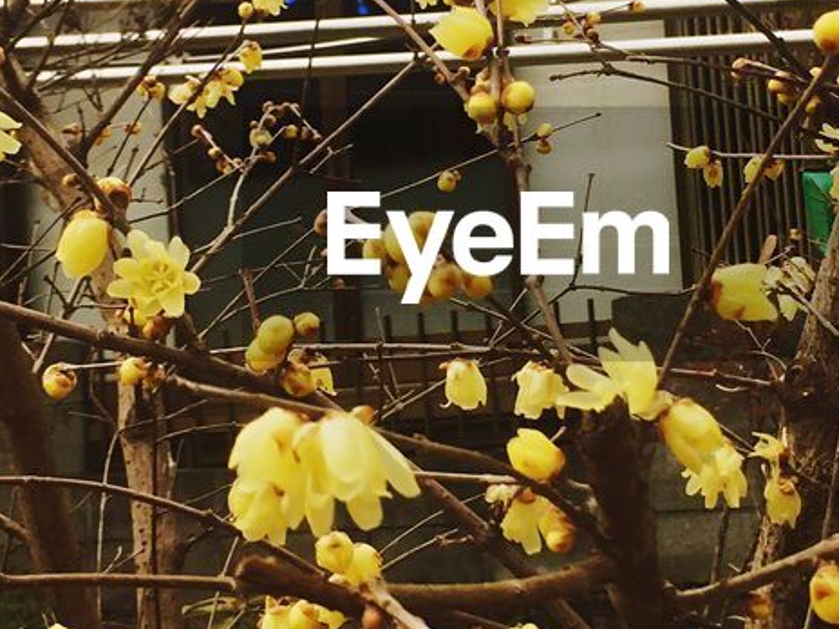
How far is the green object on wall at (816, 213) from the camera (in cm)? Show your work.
Edge pixels: (816, 170), (821, 255)
Real span ≈ 23.8 cm
Span in the image = √((821 − 816)² + (255 − 170)²) = 85 px
Focal length ≈ 1400 px
Distance = focal length × real span / span in the image = 1400 × 23.8 / 85 = 392.0 cm
